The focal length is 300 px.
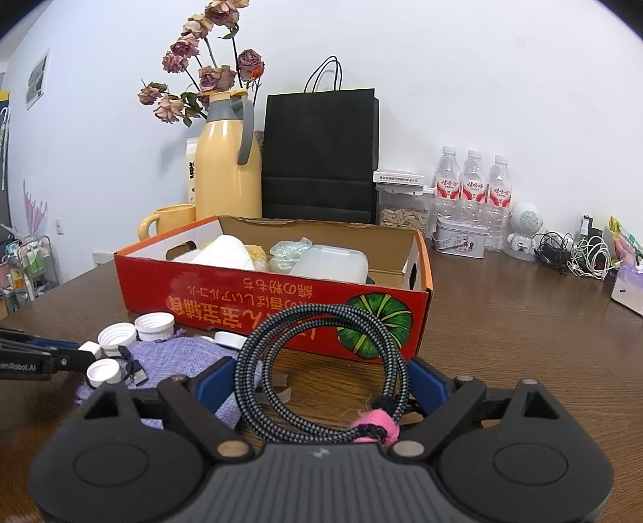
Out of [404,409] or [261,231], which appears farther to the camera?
[261,231]

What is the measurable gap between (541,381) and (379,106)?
65.3 centimetres

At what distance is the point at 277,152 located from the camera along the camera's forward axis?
614 millimetres

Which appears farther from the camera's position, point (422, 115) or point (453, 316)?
point (422, 115)

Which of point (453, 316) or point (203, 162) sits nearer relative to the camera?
point (453, 316)

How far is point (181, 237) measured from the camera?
1.272 feet

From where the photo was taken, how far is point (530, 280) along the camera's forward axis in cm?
44.5

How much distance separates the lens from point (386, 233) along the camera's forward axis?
0.414 meters

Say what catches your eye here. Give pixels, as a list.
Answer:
- coiled braided cable (322, 370)

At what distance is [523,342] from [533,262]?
40.5 cm

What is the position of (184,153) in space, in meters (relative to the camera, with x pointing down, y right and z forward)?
(-0.425, -0.424, 0.785)

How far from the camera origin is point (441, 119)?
57.2 centimetres

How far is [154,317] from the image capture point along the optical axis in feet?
0.861

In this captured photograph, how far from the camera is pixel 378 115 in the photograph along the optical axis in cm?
56.0

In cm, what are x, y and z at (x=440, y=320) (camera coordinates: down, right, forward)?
(3.3, 13.1, 31.1)

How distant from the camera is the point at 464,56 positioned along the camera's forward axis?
19.04 inches

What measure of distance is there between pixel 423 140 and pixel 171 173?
0.755 m

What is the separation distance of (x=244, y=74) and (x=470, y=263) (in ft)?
1.955
